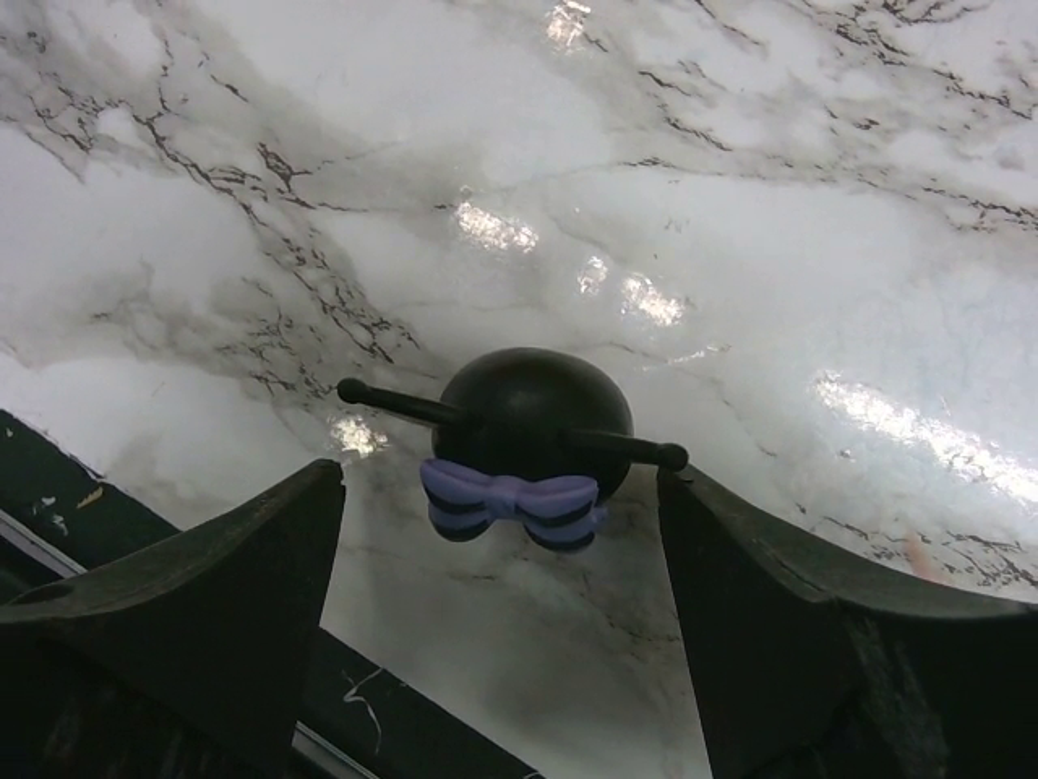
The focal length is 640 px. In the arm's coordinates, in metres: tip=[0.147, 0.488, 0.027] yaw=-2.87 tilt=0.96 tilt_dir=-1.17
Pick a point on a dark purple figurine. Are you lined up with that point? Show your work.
Dark purple figurine: at (536, 447)
Where the gripper would land if lowered vertically: (497, 477)
Gap right in the image ≈ 0.016 m
Gap up in the image ≈ 0.007 m
Image right, in the arm's axes = (cos(yaw), sin(yaw)) = (cos(-2.87), sin(-2.87)) = (-0.963, -0.268)
Image up, in the arm's axes = (-sin(yaw), cos(yaw)) = (0.268, -0.963)
Move = gap right · image right + gap up · image up = 0.016 · (-0.963, -0.268) + 0.007 · (0.268, -0.963) = (-0.014, -0.011) m
Goal = tip + move = (0.147, 0.488) + (-0.014, -0.011) = (0.133, 0.477) m
Length of the move = √((-0.014)² + (-0.011)²) = 0.018 m
Lined up (within 0.02 m)? 0.018 < 0.02, so yes
